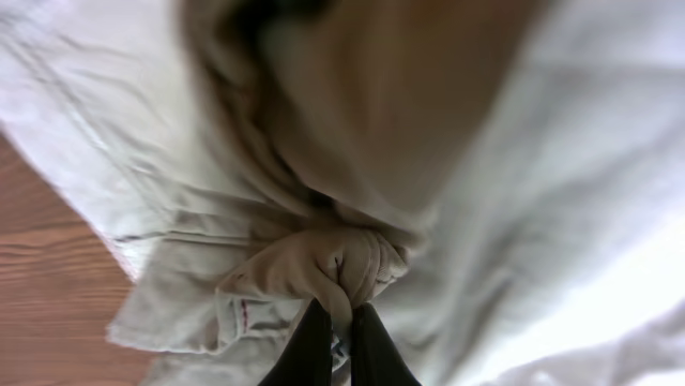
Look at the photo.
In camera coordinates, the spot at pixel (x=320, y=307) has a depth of 3.4 inches.
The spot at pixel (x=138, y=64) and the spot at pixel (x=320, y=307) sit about 3.7 inches from each other.
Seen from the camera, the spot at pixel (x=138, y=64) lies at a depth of 4.3 inches.
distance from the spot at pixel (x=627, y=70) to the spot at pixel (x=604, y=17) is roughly 0.5 inches
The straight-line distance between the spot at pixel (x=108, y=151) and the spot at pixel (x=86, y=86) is 1.0 inches.
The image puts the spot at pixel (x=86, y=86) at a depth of 4.6 inches.
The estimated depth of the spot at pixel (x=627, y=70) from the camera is 3.0 inches.
